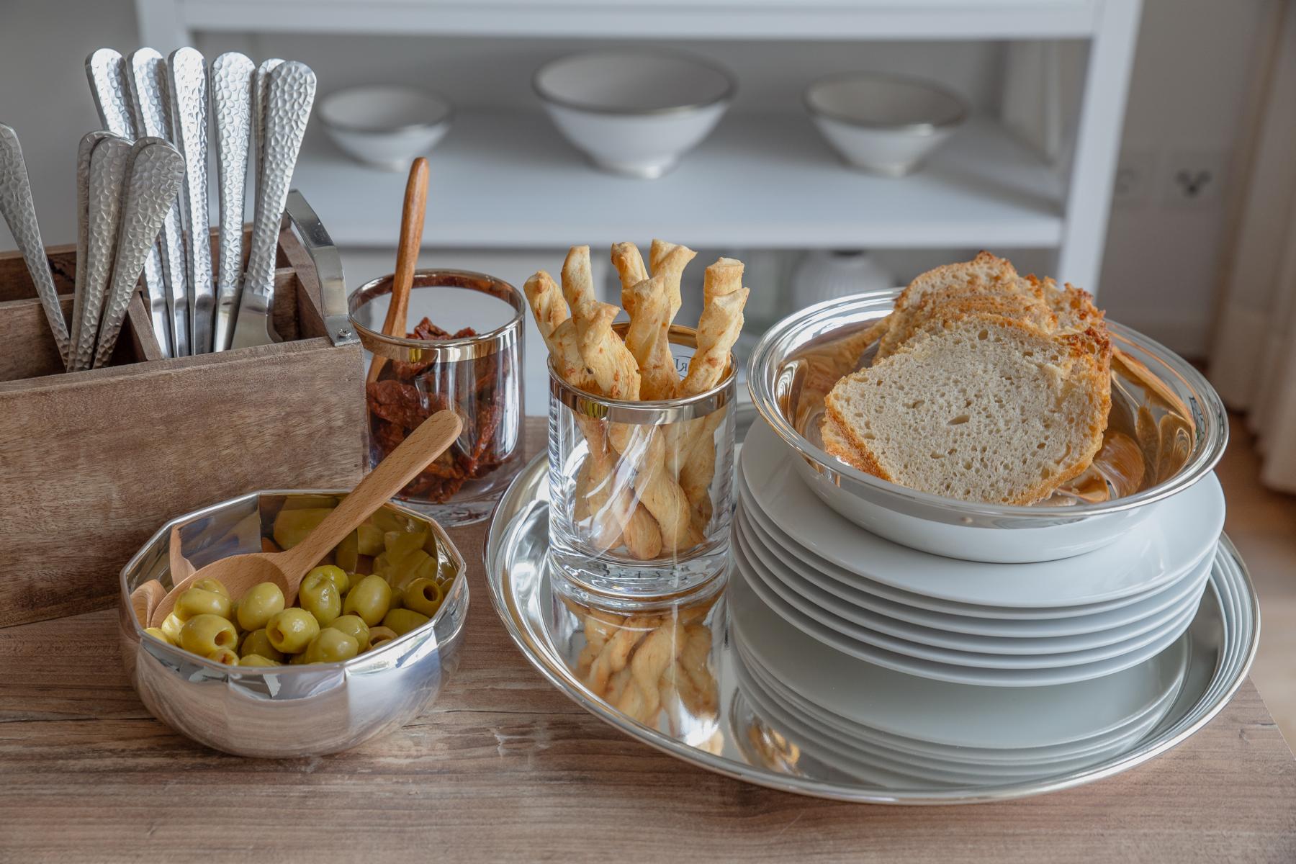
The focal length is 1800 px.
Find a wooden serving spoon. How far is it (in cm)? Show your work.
Location: (332, 525)
Edges: (153, 626), (461, 426)
Size in the image = sqrt((461 - 153)^2 + (626 - 426)^2) = 367 px
Physical size: about 16.9 cm
Distance = focal length * physical size / size in the image = 1800 * 16.9 / 367 = 82.9 cm
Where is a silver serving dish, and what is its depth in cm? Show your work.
Location: (770, 747)
Edges: (516, 643), (1200, 726)
Size in the image = sqrt((1200 - 516)^2 + (726 - 643)^2) = 689 px
Physical size: about 31.6 cm
Distance = focal length * physical size / size in the image = 1800 * 31.6 / 689 = 82.6 cm
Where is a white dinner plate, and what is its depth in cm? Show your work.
Location: (988, 579)
Edges: (754, 502), (1198, 560)
Size in the image = sqrt((1198 - 754)^2 + (560 - 502)^2) = 448 px
Physical size: about 20.6 cm
Distance = focal length * physical size / size in the image = 1800 * 20.6 / 448 = 82.8 cm
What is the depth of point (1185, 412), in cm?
89.7
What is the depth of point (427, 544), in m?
0.848
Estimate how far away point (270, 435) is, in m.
0.866
